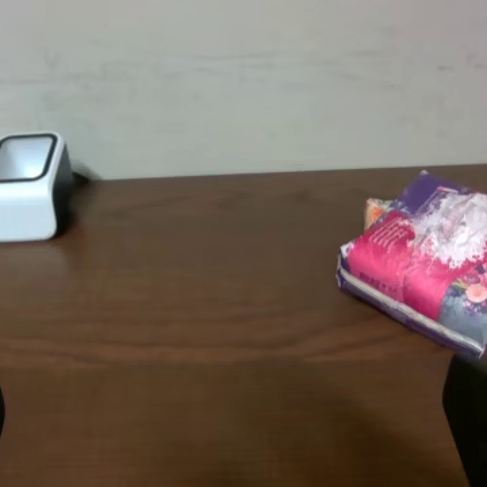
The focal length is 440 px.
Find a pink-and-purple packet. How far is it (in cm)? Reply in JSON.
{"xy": [448, 261], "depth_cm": 31.1}
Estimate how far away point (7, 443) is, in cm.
27.3
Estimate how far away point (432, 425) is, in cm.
26.7
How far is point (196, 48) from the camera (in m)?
0.522
